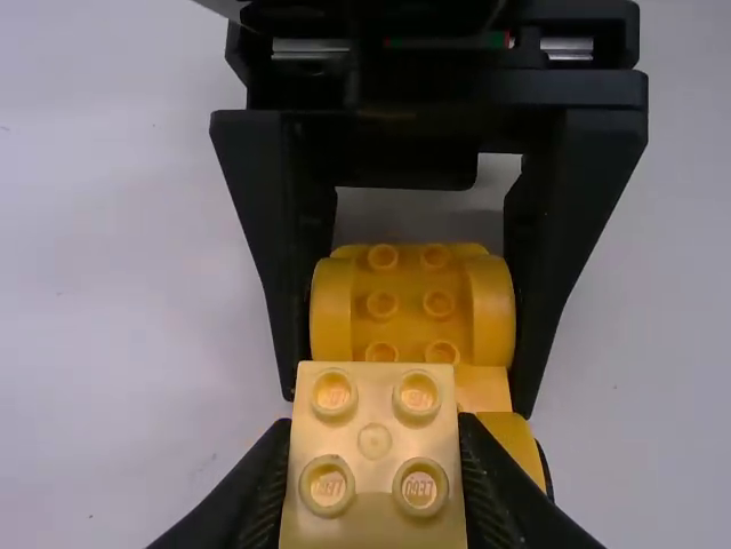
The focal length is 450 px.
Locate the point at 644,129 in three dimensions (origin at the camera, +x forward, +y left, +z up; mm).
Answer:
(98, -60, 33)

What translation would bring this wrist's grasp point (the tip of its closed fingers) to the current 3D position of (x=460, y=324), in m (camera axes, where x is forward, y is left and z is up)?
(0.028, -0.023, 0.022)

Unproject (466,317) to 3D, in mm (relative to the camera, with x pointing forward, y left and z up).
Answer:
(123, -25, -11)

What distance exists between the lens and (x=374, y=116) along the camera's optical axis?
109 mm

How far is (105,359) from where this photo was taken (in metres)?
0.150

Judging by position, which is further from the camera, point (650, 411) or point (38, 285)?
point (38, 285)

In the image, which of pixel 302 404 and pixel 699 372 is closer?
pixel 302 404

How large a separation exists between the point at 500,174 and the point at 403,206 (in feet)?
0.144

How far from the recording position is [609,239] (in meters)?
0.166

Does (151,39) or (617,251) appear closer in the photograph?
(617,251)

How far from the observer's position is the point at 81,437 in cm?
13.7

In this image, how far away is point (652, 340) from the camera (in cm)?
14.4

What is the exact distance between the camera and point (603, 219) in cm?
10.4

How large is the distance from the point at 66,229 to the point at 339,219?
0.113m

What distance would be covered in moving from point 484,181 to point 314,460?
13.9 centimetres

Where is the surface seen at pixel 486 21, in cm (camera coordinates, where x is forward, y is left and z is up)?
(9.9, -2.5, 5.8)

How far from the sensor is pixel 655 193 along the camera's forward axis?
6.95 inches

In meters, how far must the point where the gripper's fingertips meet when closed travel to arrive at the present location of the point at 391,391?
0.014

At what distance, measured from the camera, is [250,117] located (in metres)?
0.107

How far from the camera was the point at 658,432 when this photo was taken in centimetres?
12.9

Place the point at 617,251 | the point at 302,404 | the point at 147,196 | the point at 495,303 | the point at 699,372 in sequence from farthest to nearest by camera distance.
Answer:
the point at 147,196 → the point at 617,251 → the point at 699,372 → the point at 495,303 → the point at 302,404

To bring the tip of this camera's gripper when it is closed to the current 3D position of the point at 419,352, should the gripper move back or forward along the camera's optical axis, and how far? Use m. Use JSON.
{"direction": "forward", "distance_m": 0.028}

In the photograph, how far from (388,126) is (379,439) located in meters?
0.079

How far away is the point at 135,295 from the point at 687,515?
0.187 meters

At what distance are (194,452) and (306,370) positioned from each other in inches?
2.62

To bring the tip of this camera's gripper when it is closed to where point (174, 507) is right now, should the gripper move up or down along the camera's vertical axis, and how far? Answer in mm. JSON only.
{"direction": "down", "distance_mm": 30}

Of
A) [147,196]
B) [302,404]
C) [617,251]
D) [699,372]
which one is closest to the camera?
[302,404]
